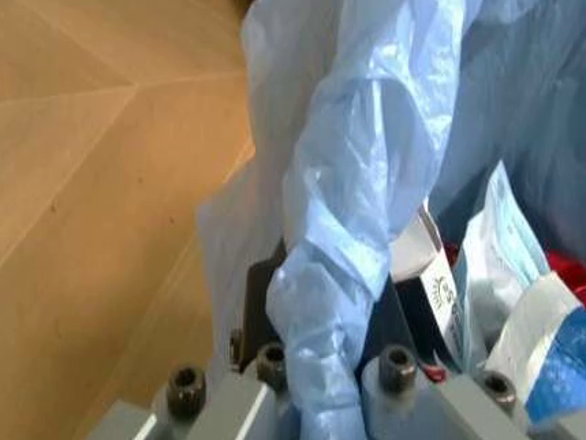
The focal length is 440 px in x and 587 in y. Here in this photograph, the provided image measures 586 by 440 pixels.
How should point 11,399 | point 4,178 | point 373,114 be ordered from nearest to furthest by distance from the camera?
point 373,114 → point 11,399 → point 4,178

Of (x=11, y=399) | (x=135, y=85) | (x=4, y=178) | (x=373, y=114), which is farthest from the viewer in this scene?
(x=135, y=85)

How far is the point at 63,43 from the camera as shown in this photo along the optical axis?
1.678 ft

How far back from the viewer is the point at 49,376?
1.206 feet

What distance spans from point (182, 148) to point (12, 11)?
24.5 cm

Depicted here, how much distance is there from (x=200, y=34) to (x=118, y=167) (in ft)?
0.585

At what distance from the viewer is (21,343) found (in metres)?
0.373

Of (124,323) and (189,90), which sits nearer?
(124,323)

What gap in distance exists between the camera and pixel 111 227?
434 millimetres

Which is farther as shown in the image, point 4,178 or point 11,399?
point 4,178

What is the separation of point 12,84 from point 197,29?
217mm

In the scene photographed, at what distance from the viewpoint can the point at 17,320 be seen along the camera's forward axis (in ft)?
1.246

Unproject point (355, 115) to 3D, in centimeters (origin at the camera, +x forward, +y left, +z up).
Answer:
(10.9, -1.5, 1.9)

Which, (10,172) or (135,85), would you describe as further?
(135,85)

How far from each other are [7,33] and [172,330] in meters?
0.335

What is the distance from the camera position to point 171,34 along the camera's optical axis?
55.1 cm

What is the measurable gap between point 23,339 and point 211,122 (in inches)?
10.06

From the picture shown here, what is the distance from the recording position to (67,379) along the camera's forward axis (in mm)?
370

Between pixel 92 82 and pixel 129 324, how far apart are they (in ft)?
0.742

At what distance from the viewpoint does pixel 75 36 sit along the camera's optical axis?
20.47 inches

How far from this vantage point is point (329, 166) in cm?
10.8

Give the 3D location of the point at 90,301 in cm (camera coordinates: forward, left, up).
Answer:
(40.1, 18.9, -5.7)

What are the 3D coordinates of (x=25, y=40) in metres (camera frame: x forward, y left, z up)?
(0.502, 0.309, 0.155)
